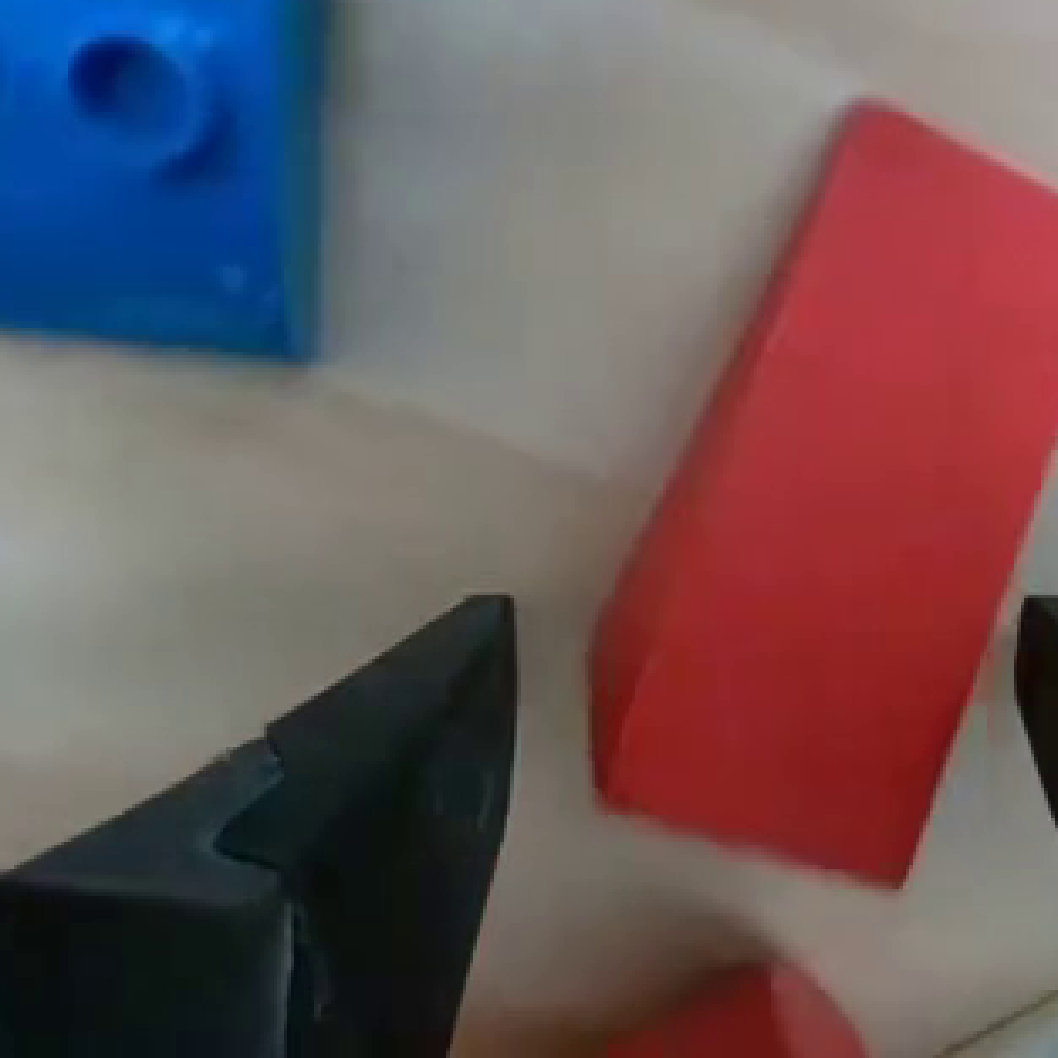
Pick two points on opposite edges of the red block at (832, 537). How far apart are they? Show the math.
Real span: about 6.4 cm
Edges: (719, 840), (977, 154)
Apparent span = sqrt((977 - 719)^2 + (840 - 154)^2) = 733 px
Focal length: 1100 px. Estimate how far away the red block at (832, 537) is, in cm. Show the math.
Distance = focal length * real span / apparent span = 1100 * 6.4 / 733 = 9.6 cm
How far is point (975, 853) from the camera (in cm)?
13.5
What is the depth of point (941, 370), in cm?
9.6
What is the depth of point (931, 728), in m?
0.099
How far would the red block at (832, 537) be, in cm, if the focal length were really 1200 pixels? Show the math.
Distance = focal length * real span / apparent span = 1200 * 6.4 / 733 = 10.5 cm
